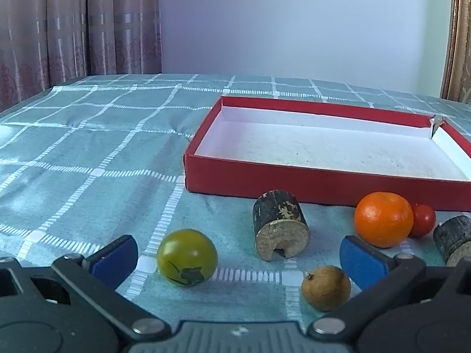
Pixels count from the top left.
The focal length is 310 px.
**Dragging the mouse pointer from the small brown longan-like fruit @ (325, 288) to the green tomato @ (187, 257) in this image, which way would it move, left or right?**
Left.

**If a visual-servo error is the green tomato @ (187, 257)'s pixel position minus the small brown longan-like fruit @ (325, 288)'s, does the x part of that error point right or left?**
Left.

